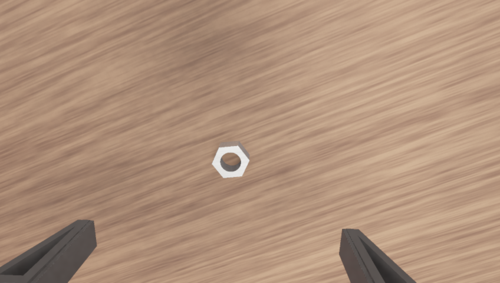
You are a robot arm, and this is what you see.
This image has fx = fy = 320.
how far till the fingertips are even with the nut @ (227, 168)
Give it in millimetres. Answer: 89
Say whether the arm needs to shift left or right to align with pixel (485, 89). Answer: right
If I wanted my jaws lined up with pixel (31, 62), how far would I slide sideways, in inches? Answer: 5 left
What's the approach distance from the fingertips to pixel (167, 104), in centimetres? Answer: 9
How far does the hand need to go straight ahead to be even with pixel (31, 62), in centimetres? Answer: 9
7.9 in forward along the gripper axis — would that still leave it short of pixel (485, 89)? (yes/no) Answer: No
